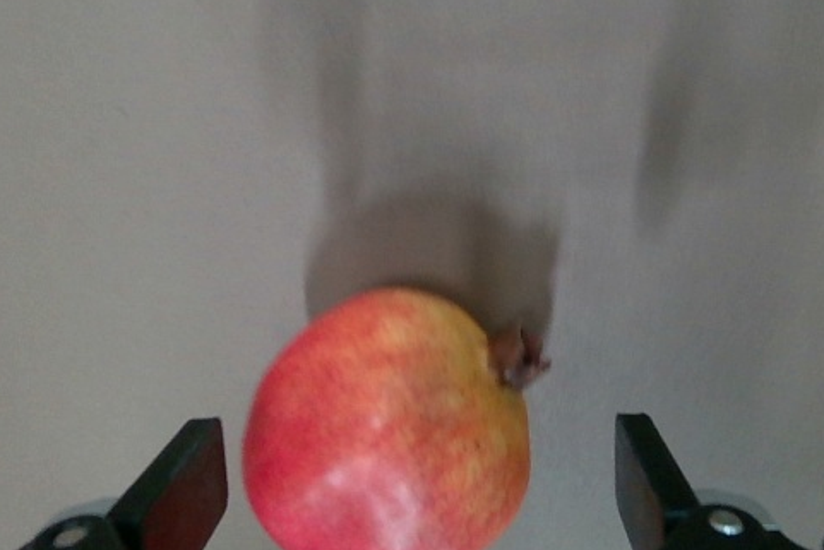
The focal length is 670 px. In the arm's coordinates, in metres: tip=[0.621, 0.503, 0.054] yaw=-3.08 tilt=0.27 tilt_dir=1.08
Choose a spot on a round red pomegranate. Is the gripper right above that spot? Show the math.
Round red pomegranate: pixel (388, 437)
Where the gripper would land: (421, 427)
Error right in the picture: about -0.005 m
Error up in the picture: about 0.007 m
Picture right, in the arm's axes = (cos(yaw), sin(yaw)) = (cos(-3.08), sin(-3.08)) = (-0.998, -0.062)
Picture up, in the arm's axes = (-sin(yaw), cos(yaw)) = (0.062, -0.998)
Move = error right * picture right + error up * picture up = -0.005 * (-0.998, -0.062) + 0.007 * (0.062, -0.998) = (0.005, -0.007) m
Target = tip + move = (0.621, 0.503) + (0.005, -0.007) = (0.626, 0.496) m
Distance to move = sqrt(0.005^2 + (-0.007)^2) = 0.009 m
Lined up (within 0.02 m)? 0.009 < 0.02, so yes
